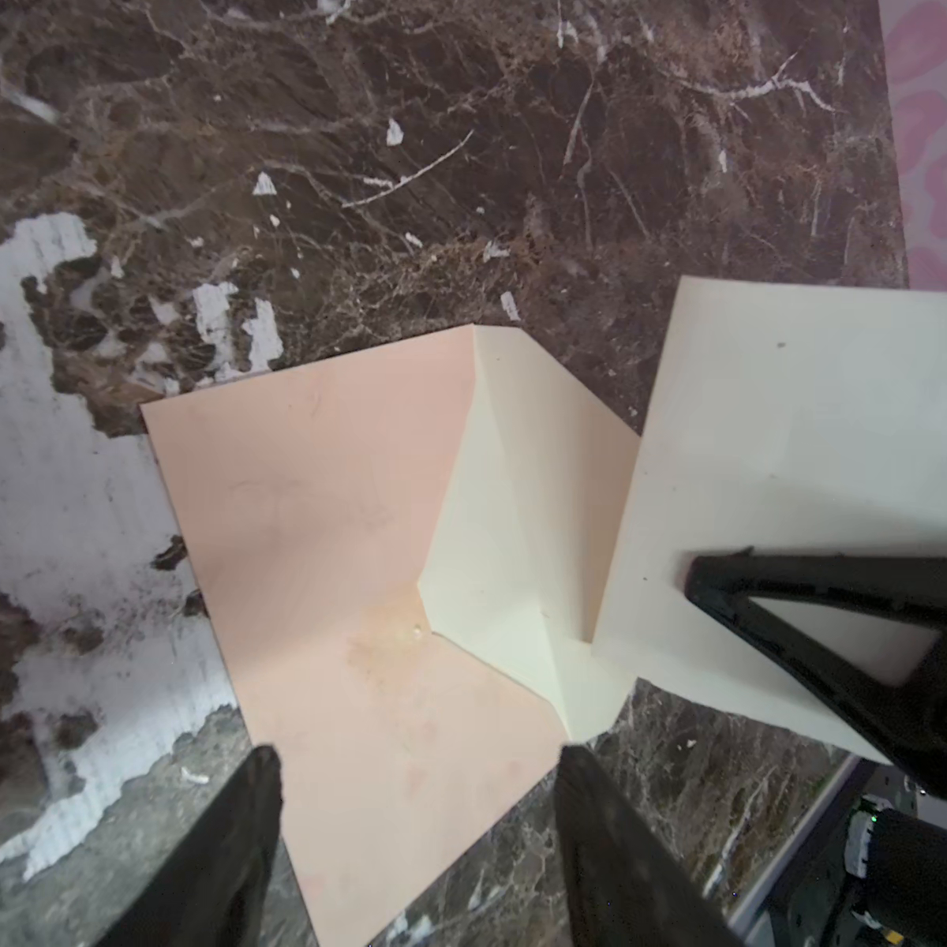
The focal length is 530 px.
**Question:** Is this statement false or true: the letter near column 867, row 458 is not to the left of the envelope near column 335, row 574?
A. false
B. true
**Answer:** B. true

**Question:** Does the letter near column 867, row 458 lie within pixel columns width / 2 to width?
A. no
B. yes
**Answer:** B. yes

